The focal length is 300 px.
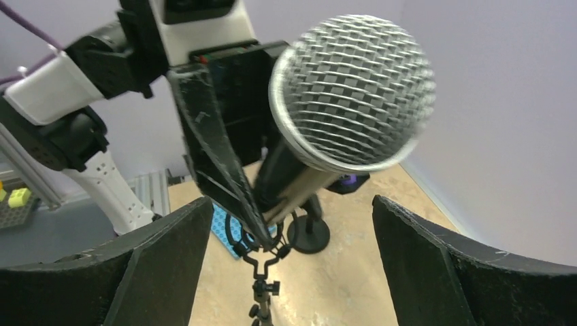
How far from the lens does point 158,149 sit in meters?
0.856

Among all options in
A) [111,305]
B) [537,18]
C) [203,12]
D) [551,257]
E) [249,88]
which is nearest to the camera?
[111,305]

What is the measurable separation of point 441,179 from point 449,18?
0.420 meters

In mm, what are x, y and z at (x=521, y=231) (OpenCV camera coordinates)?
(507, 145, 651)

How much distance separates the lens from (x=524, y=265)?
0.199 ft

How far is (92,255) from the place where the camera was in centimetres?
7.1

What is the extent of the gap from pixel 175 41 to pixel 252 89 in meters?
0.057

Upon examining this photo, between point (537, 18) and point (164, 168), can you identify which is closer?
point (537, 18)

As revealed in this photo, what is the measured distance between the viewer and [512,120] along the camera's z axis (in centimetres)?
62.2

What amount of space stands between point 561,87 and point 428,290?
0.648 metres

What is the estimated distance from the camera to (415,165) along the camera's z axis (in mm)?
935

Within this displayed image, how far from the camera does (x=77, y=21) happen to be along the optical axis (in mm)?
609

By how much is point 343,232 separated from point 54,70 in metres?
0.660

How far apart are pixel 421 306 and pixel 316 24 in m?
0.797

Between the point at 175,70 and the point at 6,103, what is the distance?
1.195ft

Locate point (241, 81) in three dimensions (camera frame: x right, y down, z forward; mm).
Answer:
(-36, -59, 201)

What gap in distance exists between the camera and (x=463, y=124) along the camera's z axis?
2.419ft

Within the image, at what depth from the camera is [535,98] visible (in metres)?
0.570

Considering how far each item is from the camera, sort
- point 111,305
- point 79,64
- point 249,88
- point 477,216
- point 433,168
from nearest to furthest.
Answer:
point 111,305
point 249,88
point 79,64
point 477,216
point 433,168

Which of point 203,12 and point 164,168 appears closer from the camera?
point 203,12

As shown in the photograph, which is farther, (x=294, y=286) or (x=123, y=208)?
(x=294, y=286)

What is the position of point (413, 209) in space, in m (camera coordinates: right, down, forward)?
(0.332, 0.119, 0.821)

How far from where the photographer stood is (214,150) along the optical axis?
183mm
